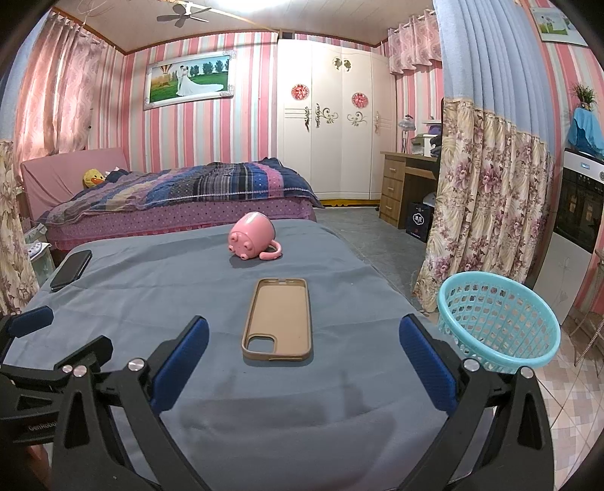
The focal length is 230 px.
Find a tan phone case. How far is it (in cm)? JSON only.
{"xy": [277, 319], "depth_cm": 27.8}
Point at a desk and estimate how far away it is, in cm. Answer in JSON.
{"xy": [404, 181], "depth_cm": 197.1}
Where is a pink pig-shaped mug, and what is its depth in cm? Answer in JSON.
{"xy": [252, 242], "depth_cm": 40.9}
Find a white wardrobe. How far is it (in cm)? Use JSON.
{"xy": [332, 140], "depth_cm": 255.4}
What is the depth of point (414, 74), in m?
2.050
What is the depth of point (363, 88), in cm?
235.1
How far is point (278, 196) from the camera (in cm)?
128.4
